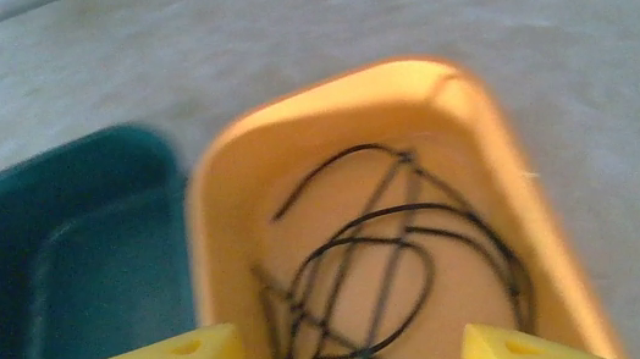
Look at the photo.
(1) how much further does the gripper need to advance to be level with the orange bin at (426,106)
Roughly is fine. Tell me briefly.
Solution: The orange bin at (426,106): 20 centimeters.
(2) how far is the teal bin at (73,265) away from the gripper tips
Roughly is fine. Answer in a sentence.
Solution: Distance is 30 centimeters.
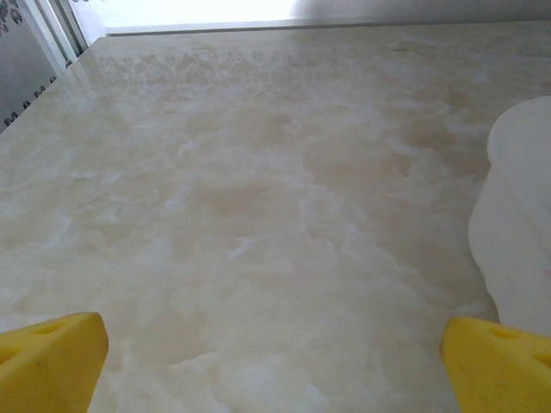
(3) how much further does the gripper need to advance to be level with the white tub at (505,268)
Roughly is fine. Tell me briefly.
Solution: The white tub: 5 centimeters.
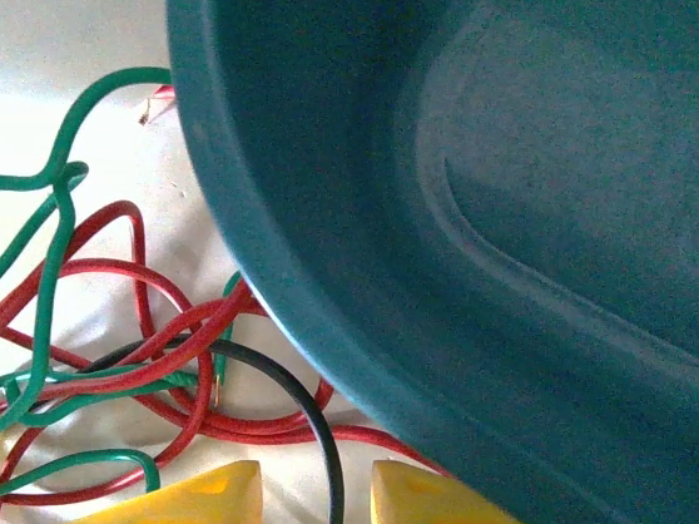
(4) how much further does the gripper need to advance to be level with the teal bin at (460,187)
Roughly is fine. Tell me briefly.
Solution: The teal bin: 3 centimeters.
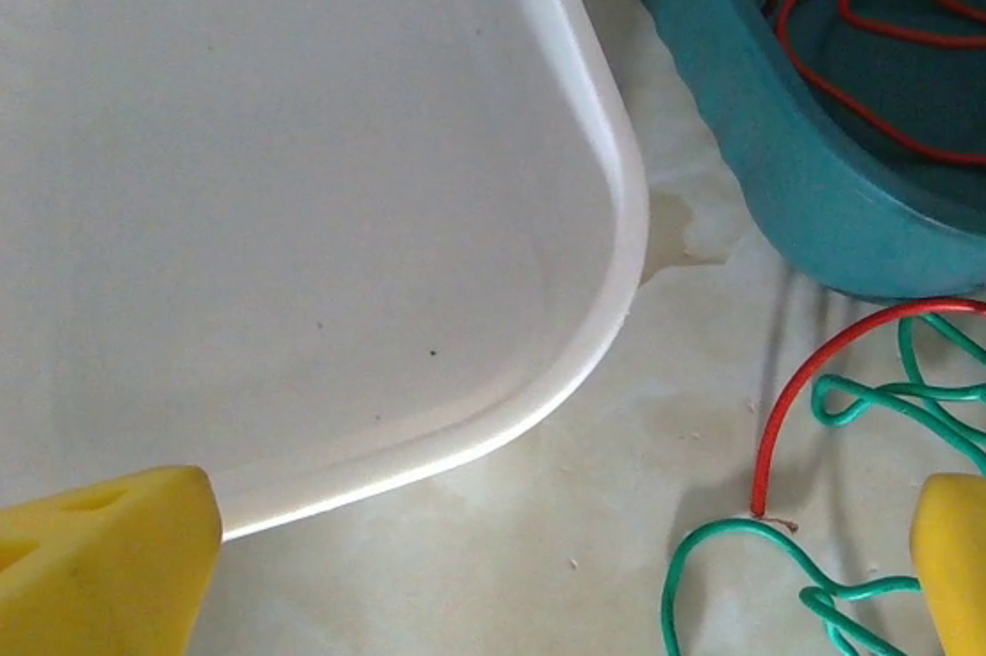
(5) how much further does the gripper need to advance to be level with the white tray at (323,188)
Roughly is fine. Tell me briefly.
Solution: The white tray at (323,188): 12 centimeters.
